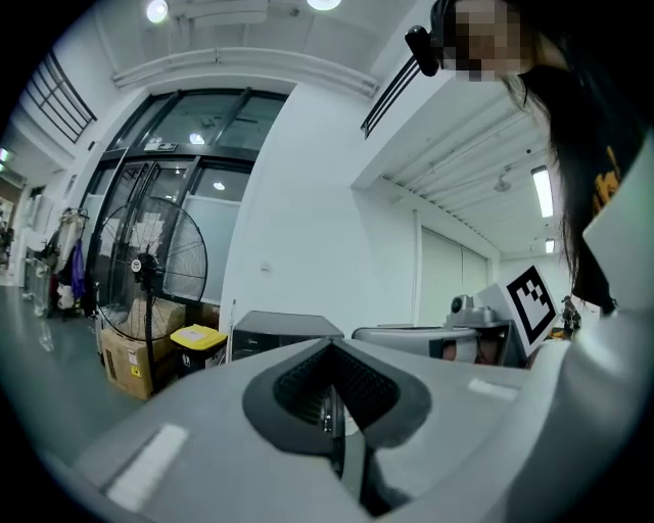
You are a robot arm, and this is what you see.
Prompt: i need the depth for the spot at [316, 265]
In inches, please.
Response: The camera is 61.0 in from the spot at [316, 265].

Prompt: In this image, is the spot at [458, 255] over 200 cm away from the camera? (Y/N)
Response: Y

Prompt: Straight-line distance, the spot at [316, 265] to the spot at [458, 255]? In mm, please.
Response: About 3026 mm apart.

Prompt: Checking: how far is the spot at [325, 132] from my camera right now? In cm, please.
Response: Somewhere near 176.2 cm.

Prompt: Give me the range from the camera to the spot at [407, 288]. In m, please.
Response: Maybe 1.919 m.

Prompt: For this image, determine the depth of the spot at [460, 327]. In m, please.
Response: Roughly 0.118 m.

